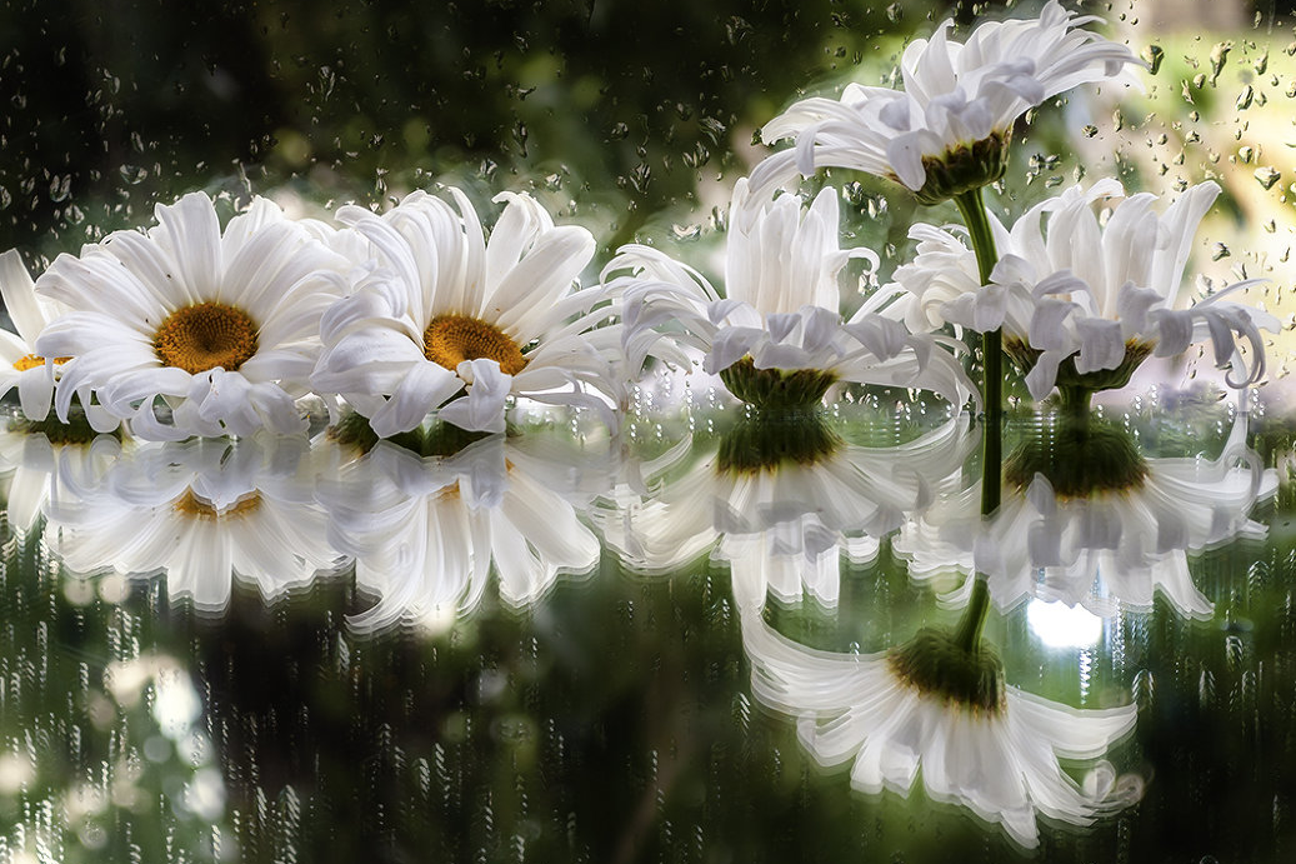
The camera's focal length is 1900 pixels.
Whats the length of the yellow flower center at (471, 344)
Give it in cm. 2.7 cm.
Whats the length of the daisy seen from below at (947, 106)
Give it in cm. 9.1 cm.
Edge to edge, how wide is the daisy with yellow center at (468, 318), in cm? 7.3 cm.
